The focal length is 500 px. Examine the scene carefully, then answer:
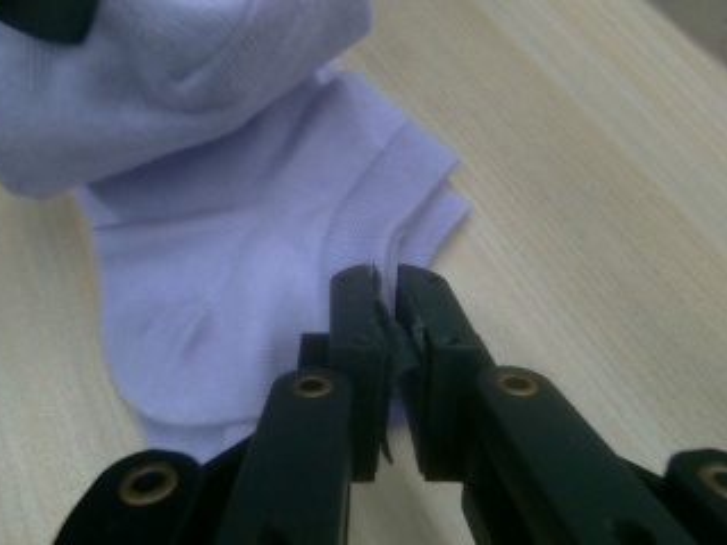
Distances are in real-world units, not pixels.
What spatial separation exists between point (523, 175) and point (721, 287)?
5.6cm

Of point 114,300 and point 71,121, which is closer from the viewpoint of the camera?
point 71,121

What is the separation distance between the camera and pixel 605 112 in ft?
0.48

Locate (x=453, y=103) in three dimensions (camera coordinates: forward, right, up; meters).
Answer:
(0.148, 0.026, 0.050)

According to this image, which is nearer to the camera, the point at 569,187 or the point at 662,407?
the point at 662,407

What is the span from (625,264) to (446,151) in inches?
2.17

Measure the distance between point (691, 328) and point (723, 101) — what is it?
0.239 ft

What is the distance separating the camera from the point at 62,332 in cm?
12.1

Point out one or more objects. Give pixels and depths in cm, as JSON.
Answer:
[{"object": "sock", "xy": [232, 273], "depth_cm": 12.0}]

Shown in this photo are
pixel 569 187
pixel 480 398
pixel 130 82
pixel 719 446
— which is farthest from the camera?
pixel 569 187

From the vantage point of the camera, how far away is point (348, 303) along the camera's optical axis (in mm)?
82

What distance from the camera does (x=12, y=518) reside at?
0.344 feet

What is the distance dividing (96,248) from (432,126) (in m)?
0.10

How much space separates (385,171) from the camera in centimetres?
12.8

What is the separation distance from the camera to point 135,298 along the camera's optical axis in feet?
0.40

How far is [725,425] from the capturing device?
0.378ft

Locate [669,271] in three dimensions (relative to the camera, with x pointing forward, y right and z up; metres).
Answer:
(0.129, 0.077, 0.000)

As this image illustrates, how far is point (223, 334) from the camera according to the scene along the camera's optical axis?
0.11 metres
